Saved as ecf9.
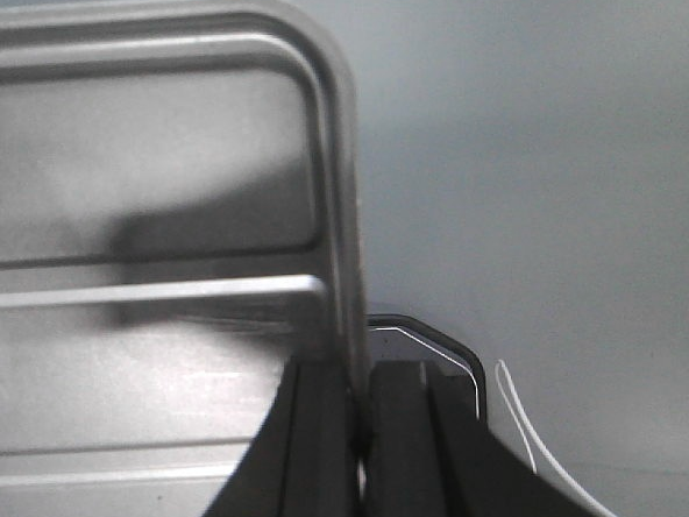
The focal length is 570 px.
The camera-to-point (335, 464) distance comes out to 0.085 metres.
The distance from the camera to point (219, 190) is 0.143 metres.
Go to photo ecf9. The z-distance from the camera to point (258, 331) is 0.146 metres.
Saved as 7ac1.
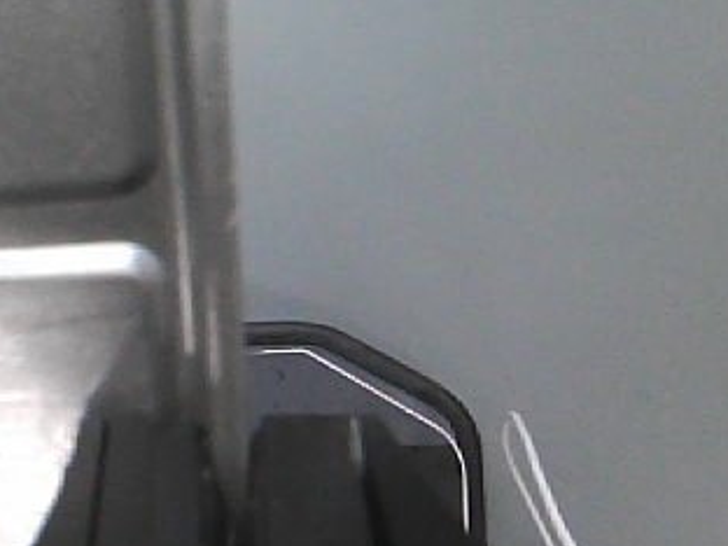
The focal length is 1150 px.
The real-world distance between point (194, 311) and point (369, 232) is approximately 0.866 metres.
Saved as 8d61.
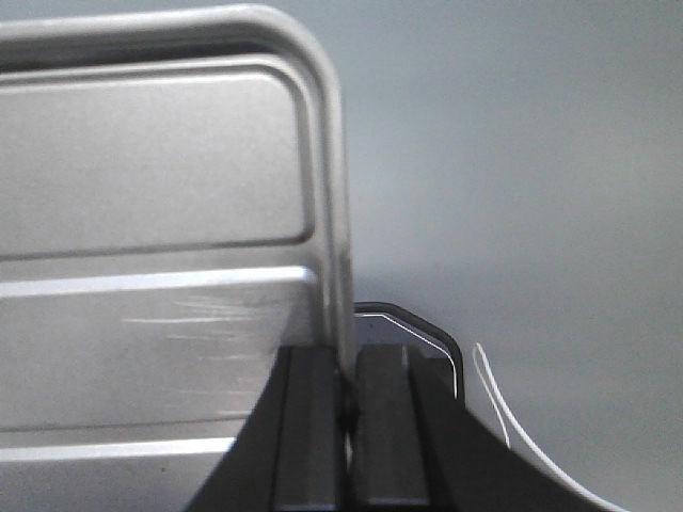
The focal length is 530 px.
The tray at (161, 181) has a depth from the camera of 0.119 metres.
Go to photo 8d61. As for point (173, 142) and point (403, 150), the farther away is point (403, 150).
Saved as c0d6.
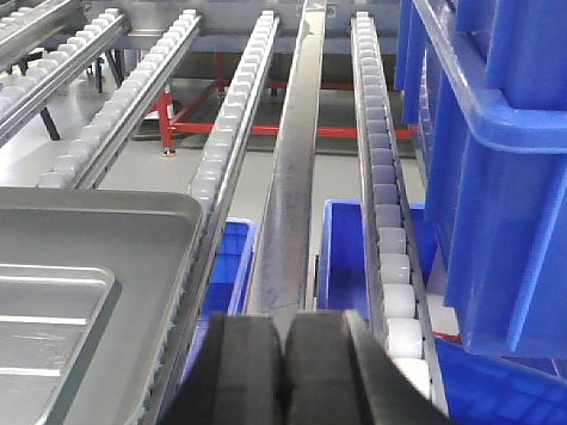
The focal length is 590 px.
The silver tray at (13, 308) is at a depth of 0.409 metres.
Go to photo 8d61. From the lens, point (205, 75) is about 0.117 metres away.
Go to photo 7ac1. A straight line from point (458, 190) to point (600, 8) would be 0.180 metres long.
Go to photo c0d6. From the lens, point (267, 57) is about 0.983 metres away.
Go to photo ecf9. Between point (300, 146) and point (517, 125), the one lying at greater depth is point (517, 125).
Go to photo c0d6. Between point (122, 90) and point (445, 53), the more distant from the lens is point (122, 90).
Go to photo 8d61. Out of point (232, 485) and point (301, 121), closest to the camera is point (232, 485).
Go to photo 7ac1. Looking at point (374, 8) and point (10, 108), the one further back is point (374, 8).
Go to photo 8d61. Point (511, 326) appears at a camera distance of 0.943 metres.
